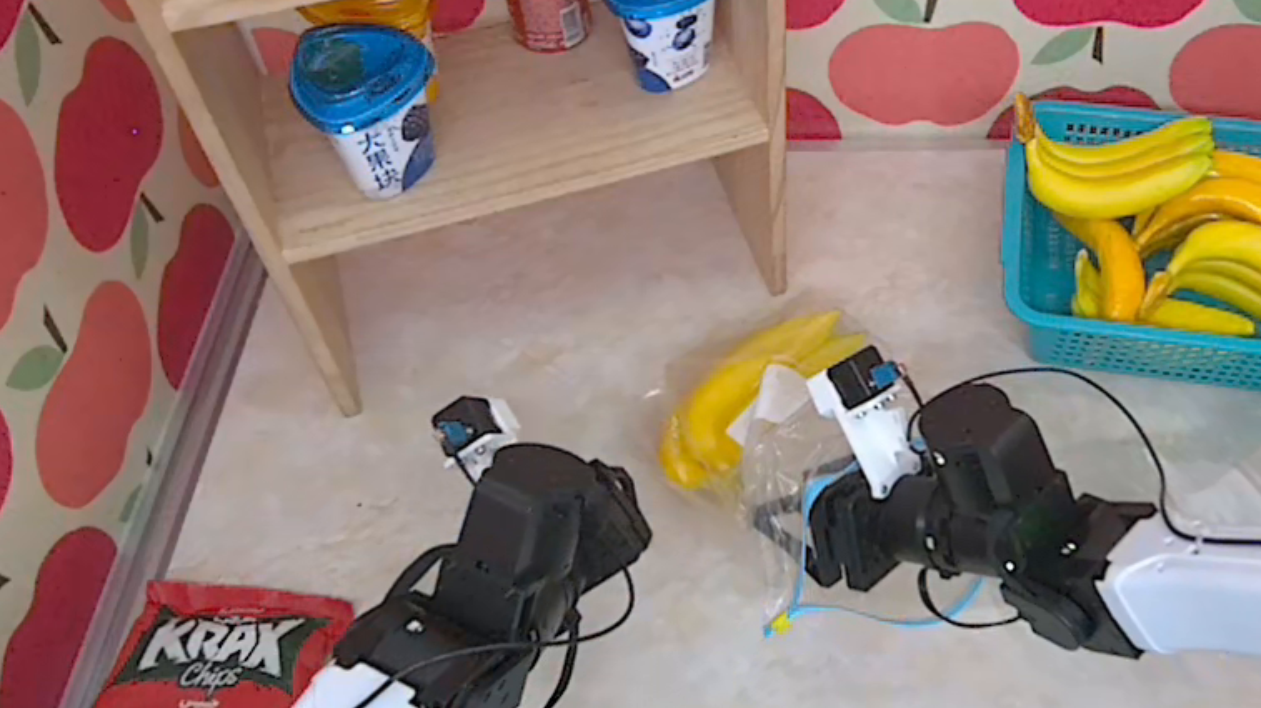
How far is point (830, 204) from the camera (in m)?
1.197
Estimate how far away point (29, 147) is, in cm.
88.5
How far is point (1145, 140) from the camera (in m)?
1.097
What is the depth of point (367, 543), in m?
0.964
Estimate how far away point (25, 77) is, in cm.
87.4
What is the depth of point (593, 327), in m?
1.101
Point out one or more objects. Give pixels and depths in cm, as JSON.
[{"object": "yellow container on shelf", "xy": [405, 7], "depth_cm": 89.3}, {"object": "wooden two-tier shelf", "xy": [517, 132], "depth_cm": 95.5}]
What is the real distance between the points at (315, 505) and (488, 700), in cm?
43.6
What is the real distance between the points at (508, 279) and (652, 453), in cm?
26.4
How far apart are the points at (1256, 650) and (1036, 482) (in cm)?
15.4
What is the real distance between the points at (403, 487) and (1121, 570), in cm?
60.3
